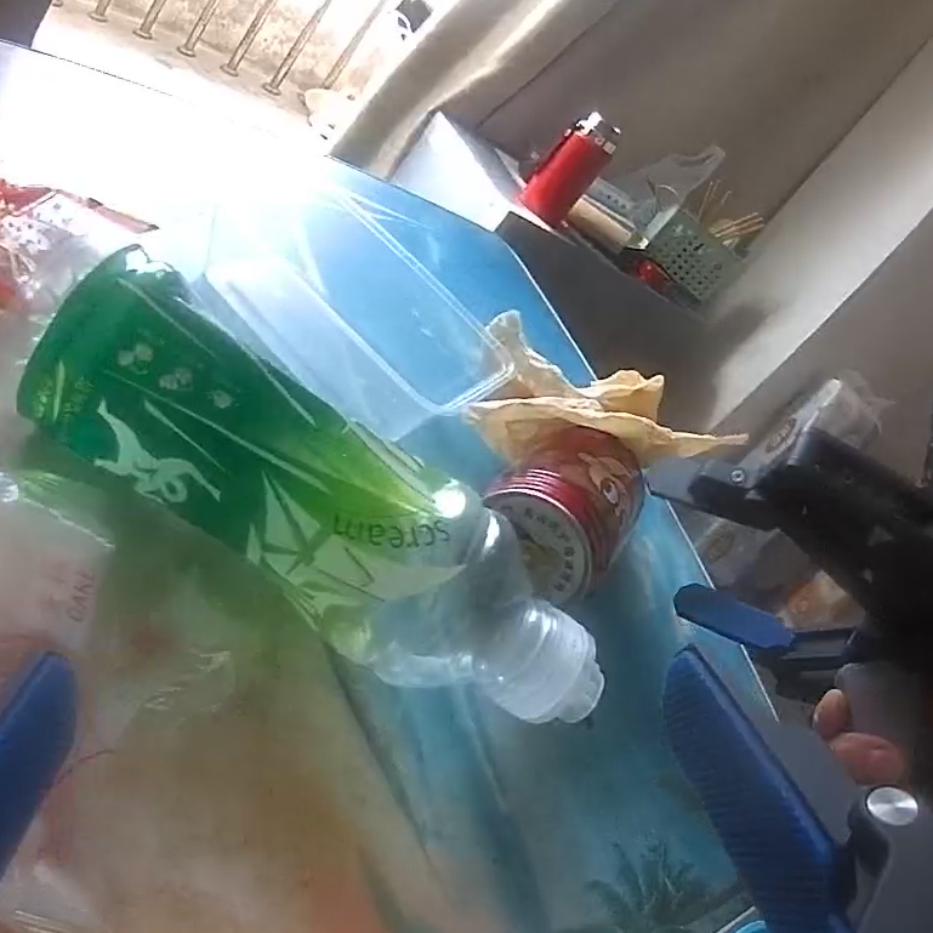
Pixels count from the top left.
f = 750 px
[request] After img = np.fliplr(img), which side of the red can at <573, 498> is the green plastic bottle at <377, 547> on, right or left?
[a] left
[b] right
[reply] b
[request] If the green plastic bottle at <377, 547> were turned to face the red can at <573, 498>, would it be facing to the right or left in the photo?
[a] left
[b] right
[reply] b
